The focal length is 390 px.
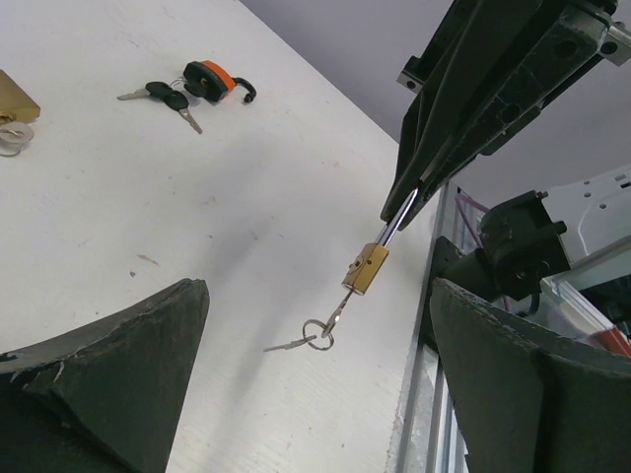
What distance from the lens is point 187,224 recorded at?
31.0cm

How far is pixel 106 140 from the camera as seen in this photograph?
311 mm

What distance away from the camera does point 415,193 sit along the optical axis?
0.209m

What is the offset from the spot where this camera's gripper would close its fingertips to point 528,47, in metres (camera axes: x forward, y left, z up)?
(0.017, -0.092, 0.102)

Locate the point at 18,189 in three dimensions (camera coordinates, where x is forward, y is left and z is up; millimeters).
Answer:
(247, 192, 33)

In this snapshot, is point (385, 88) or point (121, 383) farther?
point (385, 88)

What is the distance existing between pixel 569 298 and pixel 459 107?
699 mm

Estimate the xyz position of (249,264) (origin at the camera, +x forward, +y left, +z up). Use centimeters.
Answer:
(32.3, 5.5, -2.0)

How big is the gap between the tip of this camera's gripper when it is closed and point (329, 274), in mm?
226

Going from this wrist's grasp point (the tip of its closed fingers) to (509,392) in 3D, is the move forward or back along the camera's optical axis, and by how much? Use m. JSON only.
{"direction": "back", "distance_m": 0.065}

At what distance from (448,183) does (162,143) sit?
519 millimetres

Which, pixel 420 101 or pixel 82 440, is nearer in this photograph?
pixel 82 440

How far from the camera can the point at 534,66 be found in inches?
6.65

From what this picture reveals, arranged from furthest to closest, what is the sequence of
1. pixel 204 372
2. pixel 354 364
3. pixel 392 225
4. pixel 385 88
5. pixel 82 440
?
pixel 385 88 → pixel 354 364 → pixel 204 372 → pixel 392 225 → pixel 82 440

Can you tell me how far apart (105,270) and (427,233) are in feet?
1.356

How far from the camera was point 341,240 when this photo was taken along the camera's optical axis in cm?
41.5

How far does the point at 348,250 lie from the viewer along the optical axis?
1.351 ft

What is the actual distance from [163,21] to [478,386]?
519 millimetres

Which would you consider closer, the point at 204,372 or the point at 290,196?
the point at 204,372

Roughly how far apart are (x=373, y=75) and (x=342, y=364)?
521mm

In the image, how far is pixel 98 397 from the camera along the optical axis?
0.078 m

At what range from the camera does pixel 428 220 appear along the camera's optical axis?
1.855 feet

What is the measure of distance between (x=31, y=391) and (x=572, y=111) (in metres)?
0.734

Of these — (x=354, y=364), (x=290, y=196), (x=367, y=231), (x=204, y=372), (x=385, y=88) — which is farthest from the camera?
(x=385, y=88)

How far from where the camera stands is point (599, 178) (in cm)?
36.8

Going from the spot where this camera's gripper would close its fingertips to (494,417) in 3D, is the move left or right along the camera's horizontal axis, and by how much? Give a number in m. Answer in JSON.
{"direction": "right", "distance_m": 0.043}

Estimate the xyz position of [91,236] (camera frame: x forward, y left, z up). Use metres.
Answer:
(0.258, 0.151, 0.003)
